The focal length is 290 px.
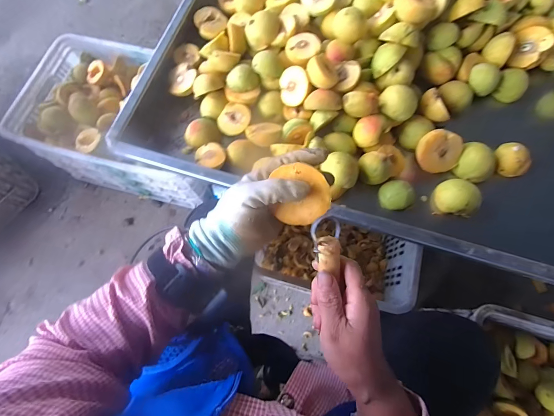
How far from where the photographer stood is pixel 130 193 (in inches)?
37.63

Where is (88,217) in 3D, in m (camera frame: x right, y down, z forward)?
(-0.621, 0.033, 0.946)

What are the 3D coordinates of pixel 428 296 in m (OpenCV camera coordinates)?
(0.436, 0.253, 0.826)

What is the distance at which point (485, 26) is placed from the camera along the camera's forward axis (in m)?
0.553

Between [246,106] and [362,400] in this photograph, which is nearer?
[362,400]

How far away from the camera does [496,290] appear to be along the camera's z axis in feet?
2.813

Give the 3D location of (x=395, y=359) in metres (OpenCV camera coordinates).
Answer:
(0.210, 0.267, 0.507)

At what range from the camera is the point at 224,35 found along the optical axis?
1.906 ft

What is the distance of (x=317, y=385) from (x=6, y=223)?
1082mm

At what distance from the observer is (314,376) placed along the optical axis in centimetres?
35.2

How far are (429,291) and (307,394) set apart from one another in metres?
0.638

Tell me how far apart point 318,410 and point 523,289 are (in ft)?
2.631

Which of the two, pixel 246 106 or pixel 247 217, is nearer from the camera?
pixel 247 217

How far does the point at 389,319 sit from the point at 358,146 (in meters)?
0.329

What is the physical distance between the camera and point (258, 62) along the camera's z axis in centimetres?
53.4

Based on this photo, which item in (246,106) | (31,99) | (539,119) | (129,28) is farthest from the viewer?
(129,28)

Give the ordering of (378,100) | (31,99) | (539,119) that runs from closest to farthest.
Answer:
1. (378,100)
2. (539,119)
3. (31,99)

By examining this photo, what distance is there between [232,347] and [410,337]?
31.3 centimetres

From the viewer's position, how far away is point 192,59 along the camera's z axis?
57.6 cm

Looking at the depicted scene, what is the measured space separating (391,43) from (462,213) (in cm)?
31.7

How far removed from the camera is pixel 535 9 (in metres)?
0.576

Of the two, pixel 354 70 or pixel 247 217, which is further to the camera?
pixel 354 70

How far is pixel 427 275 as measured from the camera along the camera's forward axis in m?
0.844
